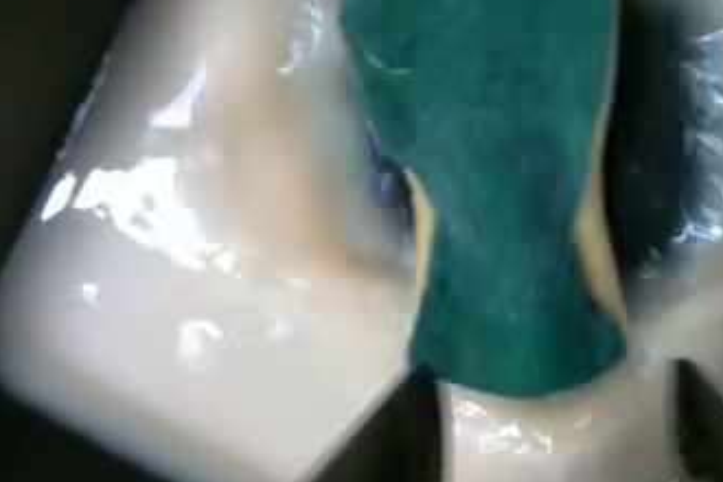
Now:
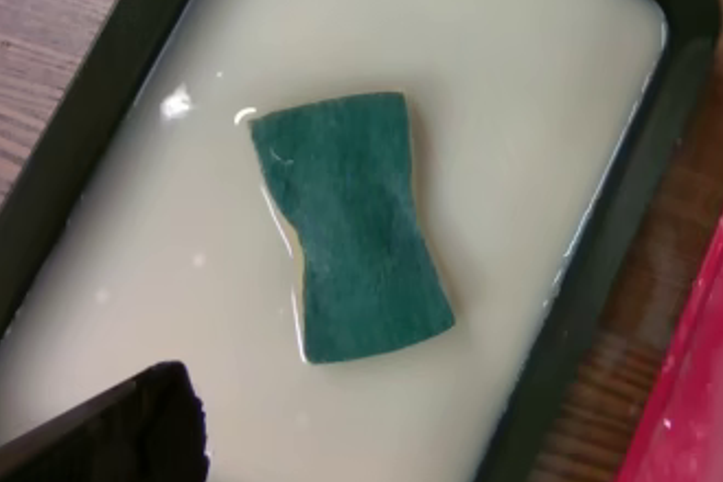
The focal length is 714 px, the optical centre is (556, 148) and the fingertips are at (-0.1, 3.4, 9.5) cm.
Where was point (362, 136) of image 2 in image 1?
[527, 42]
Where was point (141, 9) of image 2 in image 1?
out of view
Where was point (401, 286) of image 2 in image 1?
[560, 297]
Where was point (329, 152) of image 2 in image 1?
[467, 63]
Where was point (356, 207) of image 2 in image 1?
[500, 164]
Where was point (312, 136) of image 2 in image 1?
[440, 32]
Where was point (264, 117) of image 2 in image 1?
out of view
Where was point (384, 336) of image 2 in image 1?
[521, 372]
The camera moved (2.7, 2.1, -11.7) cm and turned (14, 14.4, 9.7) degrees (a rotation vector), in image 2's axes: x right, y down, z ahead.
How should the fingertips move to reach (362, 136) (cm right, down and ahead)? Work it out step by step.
In image 1: (527, 42)
Lens distortion: small
Corrected for the turn = (527, 42) rotated by (-14, -14.4, -9.7) degrees = (339, 239)
Parallax in y = 239 - 136 = 103 px
Pixels from centre = 239 - 148 = 91 px
Depth = (focal length * move down - pixels from centre * move ahead) / parallax = (714 * 2.1 - 91 * (-11.7)) / 103 = (1499.4 - (-1064.7)) / 103 = 2564.1 / 103 = 24.9 cm
Right of the camera = (x - centre x) * depth / focal length = (362 - 556) * 24.9 / 714 = -6.8 cm
Down from the camera = (y - centre y) * depth / focal length = (136 - 148) * 24.9 / 714 = -0.4 cm
From the fingertips = (right, down, depth) - fingertips = (-6.8, -0.4, 24.9) - (-0.1, 3.4, 9.5) = (-6.7, -3.8, 15.4) cm
Between the fingers? no
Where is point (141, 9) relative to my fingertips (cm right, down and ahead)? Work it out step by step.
In image 1: out of view, so can't triangulate
Depth ≈ 24.4 cm
Right of the camera = (x - centre x) * depth / focal length = (141 - 556) * 24.4 / 714 = -14.2 cm
Down from the camera = (y - centre y) * depth / focal length = (9 - 148) * 24.4 / 714 = -4.8 cm
From the fingertips = (right, down, depth) - fingertips = (-14.2, -4.8, 24.4) - (-0.1, 3.4, 9.5) = (-14.1, -8.2, 14.9) cm
Between the fingers? no
